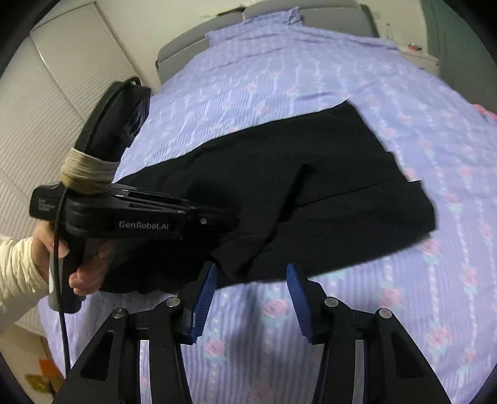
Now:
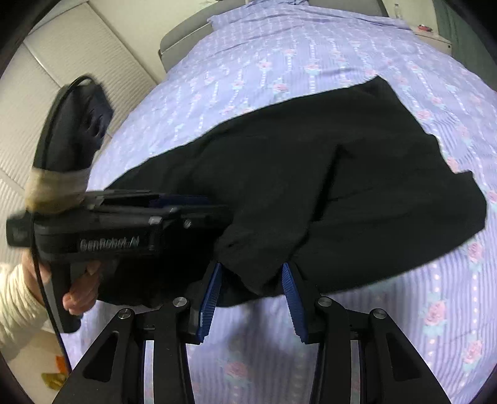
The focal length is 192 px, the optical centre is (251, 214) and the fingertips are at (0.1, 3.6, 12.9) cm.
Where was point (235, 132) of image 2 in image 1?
[222, 149]
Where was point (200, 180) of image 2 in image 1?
[189, 188]
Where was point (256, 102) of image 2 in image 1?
[241, 123]
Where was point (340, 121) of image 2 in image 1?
[308, 140]
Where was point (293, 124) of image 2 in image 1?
[268, 143]
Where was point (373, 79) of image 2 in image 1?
[341, 104]
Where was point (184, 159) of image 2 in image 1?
[176, 170]
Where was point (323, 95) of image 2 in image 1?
[297, 118]
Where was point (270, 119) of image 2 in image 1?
[250, 138]
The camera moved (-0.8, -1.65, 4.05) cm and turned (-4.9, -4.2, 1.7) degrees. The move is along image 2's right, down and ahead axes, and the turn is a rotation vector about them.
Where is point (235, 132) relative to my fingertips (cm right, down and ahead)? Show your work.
In image 1: (222, 149)
Lens distortion: small
Corrected for the turn = (222, 149) rotated by (4.9, 4.2, -1.7) degrees = (233, 131)
Parallax in x = 233 − 235 = -2 px, too small to triangulate
Depth ≈ 20.8 cm
Right of the camera ≈ -1.8 cm
Down from the camera ≈ -9.4 cm
Offset = (right, down, depth) − fingertips = (-1.8, -9.4, 20.8) − (0.1, 3.6, 12.9) = (-1.9, -13.0, 7.9) cm
Is that point where the fingertips would close? no
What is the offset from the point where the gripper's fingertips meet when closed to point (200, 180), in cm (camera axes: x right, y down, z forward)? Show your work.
In image 1: (189, 188)
Lens distortion: small
Corrected for the turn = (189, 188) rotated by (4.9, 4.2, -1.7) degrees = (202, 173)
Parallax in y = 173 − 180 = -7 px, too small to triangulate
Depth ≈ 20.0 cm
Right of the camera ≈ -5.5 cm
Down from the camera ≈ -3.7 cm
Offset = (right, down, depth) − fingertips = (-5.5, -3.7, 20.0) − (0.1, 3.6, 12.9) = (-5.6, -7.3, 7.1) cm
Is that point where the fingertips would close? no
